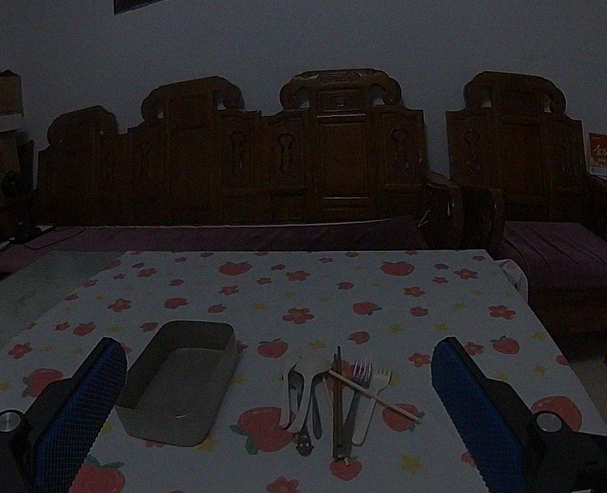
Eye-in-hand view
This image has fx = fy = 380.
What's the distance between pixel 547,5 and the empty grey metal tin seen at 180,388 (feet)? 6.7
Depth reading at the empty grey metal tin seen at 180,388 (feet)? 1.6
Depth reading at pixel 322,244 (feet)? 4.3
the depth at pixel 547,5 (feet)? 4.0
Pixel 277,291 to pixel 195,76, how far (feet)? 4.3
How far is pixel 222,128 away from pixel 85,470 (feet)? 5.0
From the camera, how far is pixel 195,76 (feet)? 5.2
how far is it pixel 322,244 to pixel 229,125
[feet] 2.4
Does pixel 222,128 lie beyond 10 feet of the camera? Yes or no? No.
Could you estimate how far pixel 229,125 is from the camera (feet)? 5.3
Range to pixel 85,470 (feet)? 1.1
